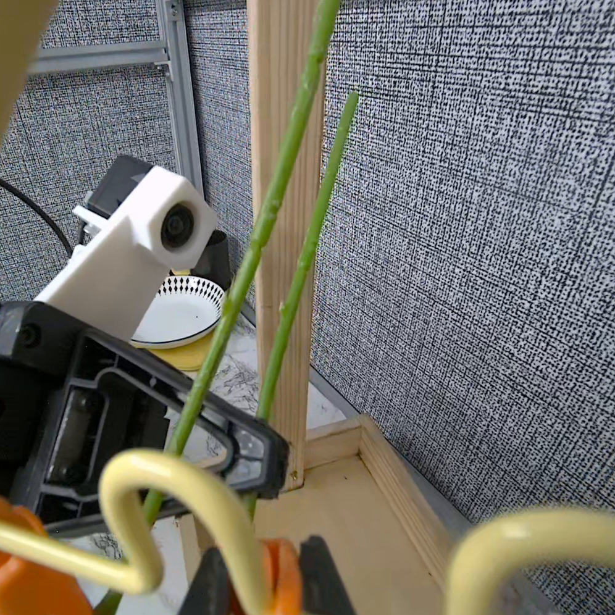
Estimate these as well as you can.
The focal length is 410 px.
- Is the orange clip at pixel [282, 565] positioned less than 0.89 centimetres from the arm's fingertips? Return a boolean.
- false
